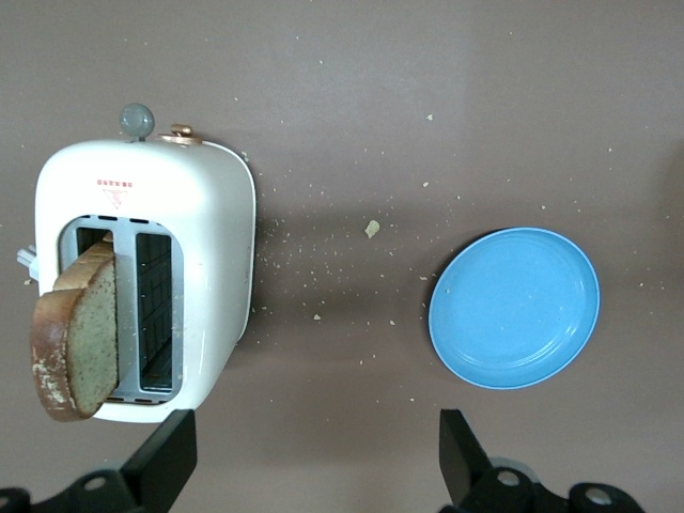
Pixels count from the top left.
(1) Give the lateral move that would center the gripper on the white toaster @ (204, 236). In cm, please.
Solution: 9.1 centimetres to the left.
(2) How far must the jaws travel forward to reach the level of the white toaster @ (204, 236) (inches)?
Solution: 5.5 inches.
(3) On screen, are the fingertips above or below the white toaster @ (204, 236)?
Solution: Below.
